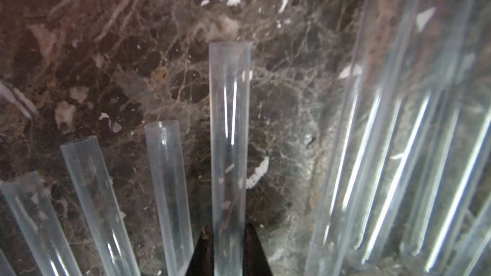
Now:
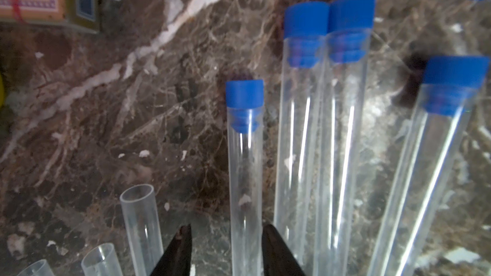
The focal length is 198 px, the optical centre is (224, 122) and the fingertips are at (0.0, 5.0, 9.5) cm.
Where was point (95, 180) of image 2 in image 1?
[167, 35]
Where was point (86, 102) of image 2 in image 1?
out of view
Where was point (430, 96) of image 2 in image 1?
out of view
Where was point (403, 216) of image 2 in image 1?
out of view
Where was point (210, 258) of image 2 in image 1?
[290, 150]
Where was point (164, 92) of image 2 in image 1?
out of view
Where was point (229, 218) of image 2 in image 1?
[325, 98]
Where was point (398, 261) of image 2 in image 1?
out of view
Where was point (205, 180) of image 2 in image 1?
[305, 41]
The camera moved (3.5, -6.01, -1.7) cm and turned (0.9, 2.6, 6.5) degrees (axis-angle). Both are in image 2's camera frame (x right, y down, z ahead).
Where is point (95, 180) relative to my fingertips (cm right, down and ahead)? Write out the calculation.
Same point in image 1: (167, 35)
Lens distortion: small
Without the rotation = (167, 35) rotated by (-0.9, -2.6, -6.5) degrees = (148, 45)
Disparity in y = 45 - 180 = -135 px
Pixels from centre = 45 - 122 = -77 px
Depth = (focal length · move down - pixels from centre · move ahead) / disparity = (198 · (-6.01) - (-77) · (-1.7)) / (-135) = (-1189.98 - 130.9) / (-135) = -1320.88 / (-135) = 9.8 cm
Right of the camera ≈ -6.4 cm
Down from the camera ≈ 2.7 cm
Offset = (right, down, depth) - fingertips = (-6.4, 2.7, 9.8) - (0.0, 5.0, 9.5) = (-6.4, -2.3, 0.3) cm
Would closing now pinch that exact spot? no
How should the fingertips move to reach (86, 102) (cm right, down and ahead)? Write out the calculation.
Same point in image 1: out of view, so can't triangulate
Estimated depth ≈ 9.6 cm
Right of the camera = (x - centre x) · depth / focal length = (86 - 224) · 9.6 / 198 = -6.7 cm
Down from the camera = (y - centre y) · depth / focal length = (102 - 122) · 9.6 / 198 = -1.0 cm
Offset = (right, down, depth) - fingertips = (-6.7, -1.0, 9.6) - (0.0, 5.0, 9.5) = (-6.7, -6.0, 0.1) cm
Would closing now pinch that exact spot? no
